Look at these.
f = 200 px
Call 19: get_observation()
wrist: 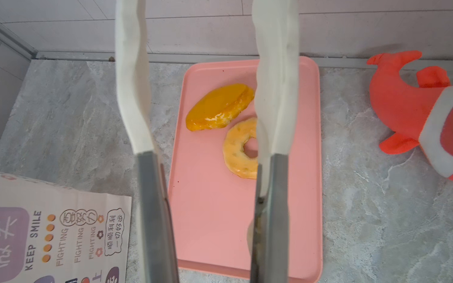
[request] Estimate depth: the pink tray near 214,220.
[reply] 350 mm.
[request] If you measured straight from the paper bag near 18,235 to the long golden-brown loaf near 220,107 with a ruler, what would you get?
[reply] 308 mm.
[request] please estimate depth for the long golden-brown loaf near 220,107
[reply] 358 mm.
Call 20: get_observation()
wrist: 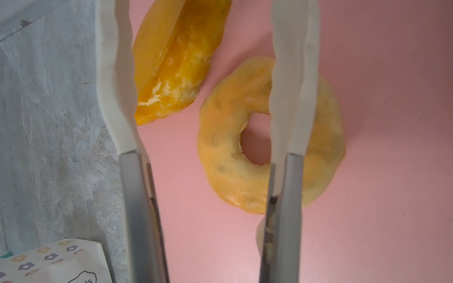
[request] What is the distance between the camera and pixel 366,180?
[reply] 137 mm.
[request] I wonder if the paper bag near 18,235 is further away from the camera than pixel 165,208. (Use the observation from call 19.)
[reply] Yes.
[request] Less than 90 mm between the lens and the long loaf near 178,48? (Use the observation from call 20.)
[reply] No.
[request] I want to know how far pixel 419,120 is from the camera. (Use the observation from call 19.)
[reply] 298 mm.
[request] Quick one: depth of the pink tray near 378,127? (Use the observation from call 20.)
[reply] 135 mm.
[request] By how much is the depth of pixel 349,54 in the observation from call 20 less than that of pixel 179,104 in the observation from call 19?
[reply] 303 mm.
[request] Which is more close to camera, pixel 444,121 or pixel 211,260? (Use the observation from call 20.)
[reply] Pixel 444,121.
